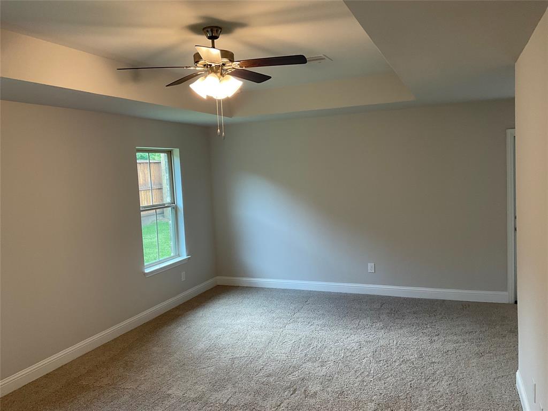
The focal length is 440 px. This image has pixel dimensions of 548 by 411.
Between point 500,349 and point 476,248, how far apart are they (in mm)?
1501

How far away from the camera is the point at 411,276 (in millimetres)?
5195

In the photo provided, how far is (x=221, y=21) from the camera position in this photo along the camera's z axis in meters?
2.70

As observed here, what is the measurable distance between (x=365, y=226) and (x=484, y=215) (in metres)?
1.33

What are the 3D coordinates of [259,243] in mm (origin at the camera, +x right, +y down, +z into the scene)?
(-201, 521, 5945)

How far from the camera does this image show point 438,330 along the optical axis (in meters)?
4.12

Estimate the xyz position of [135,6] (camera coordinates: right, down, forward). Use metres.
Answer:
(-0.76, -1.09, 2.38)

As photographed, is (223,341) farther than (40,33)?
Yes

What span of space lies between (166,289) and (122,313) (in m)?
0.73

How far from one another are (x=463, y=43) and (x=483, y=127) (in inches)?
107

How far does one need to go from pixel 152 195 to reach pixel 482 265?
12.7 ft

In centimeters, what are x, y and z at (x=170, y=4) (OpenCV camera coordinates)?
(-56, -110, 238)

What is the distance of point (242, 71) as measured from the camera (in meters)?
2.93

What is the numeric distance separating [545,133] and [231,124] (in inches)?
169

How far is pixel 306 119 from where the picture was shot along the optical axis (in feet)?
18.0

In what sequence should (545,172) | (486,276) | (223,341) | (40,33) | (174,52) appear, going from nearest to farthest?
(545,172)
(40,33)
(174,52)
(223,341)
(486,276)

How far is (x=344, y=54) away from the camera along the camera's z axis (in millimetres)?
3586

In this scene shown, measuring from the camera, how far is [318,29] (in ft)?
9.46

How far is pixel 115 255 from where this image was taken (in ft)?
14.4

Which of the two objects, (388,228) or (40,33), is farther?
(388,228)

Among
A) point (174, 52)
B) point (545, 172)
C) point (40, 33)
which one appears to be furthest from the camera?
point (174, 52)

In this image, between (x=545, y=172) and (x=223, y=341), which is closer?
(x=545, y=172)

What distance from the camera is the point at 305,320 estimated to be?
457cm
